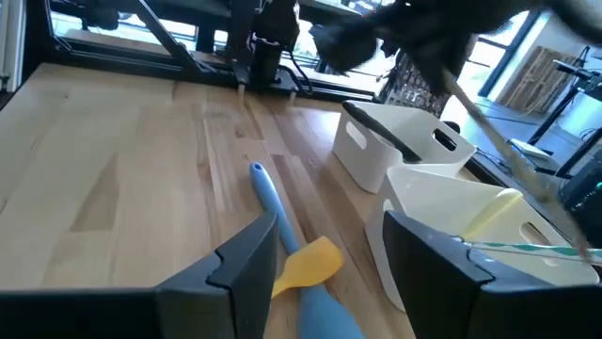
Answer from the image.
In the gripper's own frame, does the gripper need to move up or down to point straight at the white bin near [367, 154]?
down
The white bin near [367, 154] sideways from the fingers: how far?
71 millimeters to the right
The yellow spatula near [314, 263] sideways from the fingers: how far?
4 millimeters to the left
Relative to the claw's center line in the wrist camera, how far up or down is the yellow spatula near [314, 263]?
126 millimeters down
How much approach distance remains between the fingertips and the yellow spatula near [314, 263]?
140 millimeters
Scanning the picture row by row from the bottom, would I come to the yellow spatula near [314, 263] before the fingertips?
yes
